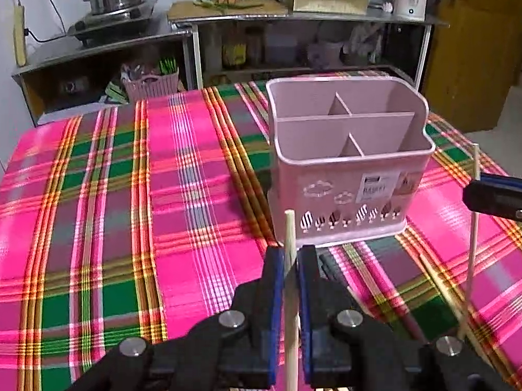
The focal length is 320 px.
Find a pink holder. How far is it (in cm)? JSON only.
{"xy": [352, 146], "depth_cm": 29.2}
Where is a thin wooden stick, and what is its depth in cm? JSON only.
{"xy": [465, 314], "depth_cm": 25.1}
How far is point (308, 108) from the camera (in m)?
0.32
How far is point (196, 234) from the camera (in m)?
0.33
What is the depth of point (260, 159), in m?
0.43
